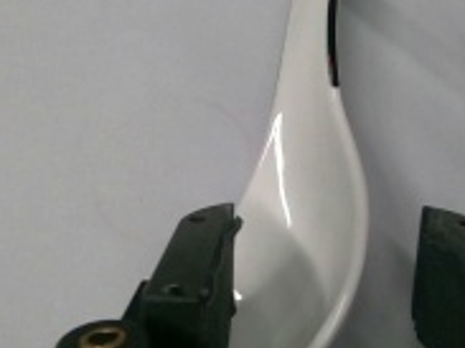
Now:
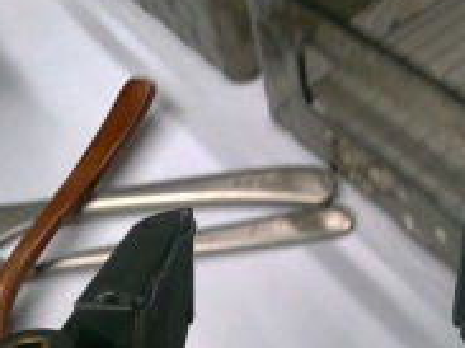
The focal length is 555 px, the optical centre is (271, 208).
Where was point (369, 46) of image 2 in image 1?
out of view
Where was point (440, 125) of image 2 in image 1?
out of view
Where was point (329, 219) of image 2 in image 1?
out of view
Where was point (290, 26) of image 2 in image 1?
out of view
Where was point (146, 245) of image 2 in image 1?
on the gripper
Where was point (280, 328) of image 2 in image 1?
out of view
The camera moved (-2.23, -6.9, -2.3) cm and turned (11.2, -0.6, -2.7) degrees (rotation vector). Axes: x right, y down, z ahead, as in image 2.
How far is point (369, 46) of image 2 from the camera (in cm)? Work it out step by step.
Match in image 1: out of view, so can't triangulate
Depth: about 14.4 cm
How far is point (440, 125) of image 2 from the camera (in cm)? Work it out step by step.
Match in image 1: out of view, so can't triangulate
Depth: about 14.2 cm
